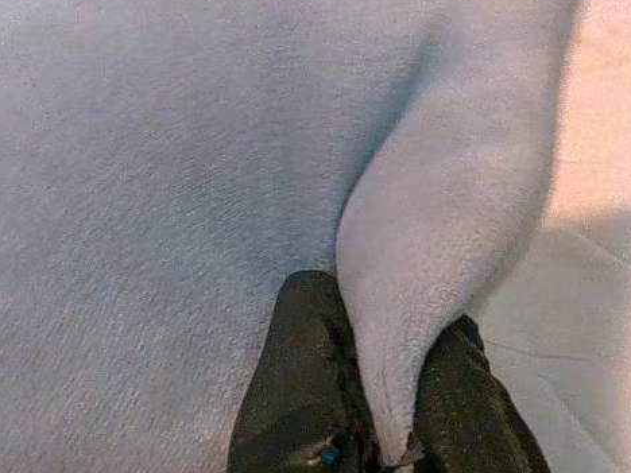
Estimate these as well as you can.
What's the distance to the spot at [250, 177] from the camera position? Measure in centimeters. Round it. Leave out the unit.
10
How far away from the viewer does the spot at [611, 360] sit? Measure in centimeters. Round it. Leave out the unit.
26
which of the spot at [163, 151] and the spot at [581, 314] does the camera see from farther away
spot at [581, 314]
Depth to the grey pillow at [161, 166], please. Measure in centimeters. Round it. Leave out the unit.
10
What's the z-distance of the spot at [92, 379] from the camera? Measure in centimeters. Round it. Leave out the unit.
8
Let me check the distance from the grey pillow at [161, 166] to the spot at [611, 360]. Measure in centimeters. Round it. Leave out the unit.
24
